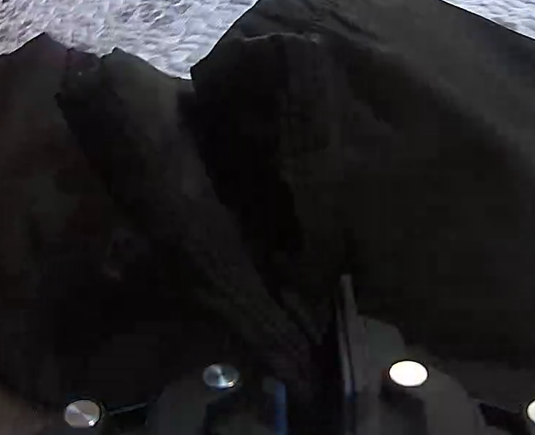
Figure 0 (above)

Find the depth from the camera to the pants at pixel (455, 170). approximately 137 mm
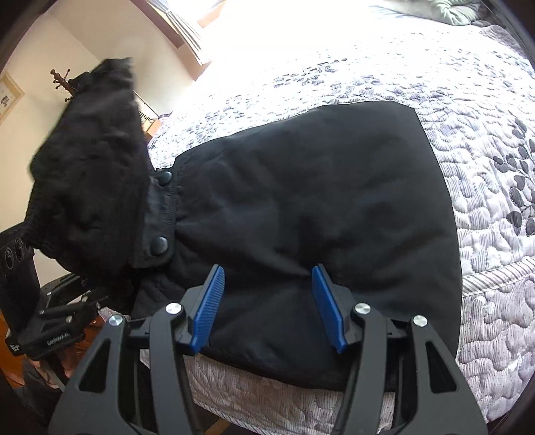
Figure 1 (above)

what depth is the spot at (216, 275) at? approximately 110 mm
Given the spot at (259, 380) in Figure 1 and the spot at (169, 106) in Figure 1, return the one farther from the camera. the spot at (169, 106) in Figure 1
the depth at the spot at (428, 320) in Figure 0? approximately 123 mm
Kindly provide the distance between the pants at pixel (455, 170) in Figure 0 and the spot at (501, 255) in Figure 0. approximately 32 mm
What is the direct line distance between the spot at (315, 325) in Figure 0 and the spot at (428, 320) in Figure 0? approximately 33 mm
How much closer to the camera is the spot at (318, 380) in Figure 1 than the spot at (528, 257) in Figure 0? 31 mm
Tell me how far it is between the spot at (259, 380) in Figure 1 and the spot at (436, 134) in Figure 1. approximately 289 mm
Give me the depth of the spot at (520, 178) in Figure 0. approximately 133 mm
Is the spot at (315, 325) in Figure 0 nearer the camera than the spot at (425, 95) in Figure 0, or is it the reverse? the spot at (315, 325) in Figure 0
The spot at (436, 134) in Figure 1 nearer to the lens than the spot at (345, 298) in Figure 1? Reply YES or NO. NO
